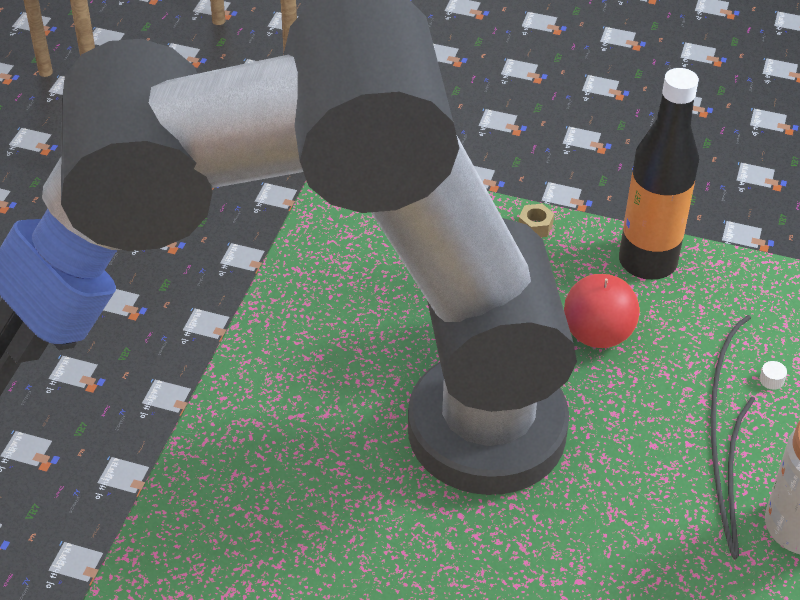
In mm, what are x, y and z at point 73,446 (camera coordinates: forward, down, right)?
(2424, 235, -523)

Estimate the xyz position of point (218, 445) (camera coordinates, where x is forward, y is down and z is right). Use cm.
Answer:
(136.5, 13.1, -16.4)

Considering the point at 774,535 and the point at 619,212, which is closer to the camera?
the point at 774,535

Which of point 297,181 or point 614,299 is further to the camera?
point 297,181

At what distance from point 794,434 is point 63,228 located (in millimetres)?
603

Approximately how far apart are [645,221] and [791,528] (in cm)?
34.1

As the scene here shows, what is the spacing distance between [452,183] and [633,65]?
82.19 inches

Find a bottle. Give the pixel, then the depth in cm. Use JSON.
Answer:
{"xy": [662, 184], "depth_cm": 141.9}

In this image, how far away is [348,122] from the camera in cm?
100.9

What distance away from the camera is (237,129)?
1069mm

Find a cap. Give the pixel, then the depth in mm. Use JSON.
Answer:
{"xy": [773, 375], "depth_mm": 1409}

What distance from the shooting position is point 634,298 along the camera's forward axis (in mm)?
1421

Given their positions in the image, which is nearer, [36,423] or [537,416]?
[537,416]

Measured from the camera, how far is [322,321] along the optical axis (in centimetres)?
147.0

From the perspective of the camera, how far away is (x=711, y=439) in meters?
1.37

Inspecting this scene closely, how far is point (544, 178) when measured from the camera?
286.8 centimetres

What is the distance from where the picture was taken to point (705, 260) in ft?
5.02

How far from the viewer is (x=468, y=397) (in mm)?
1242

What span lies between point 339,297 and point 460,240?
1.228ft
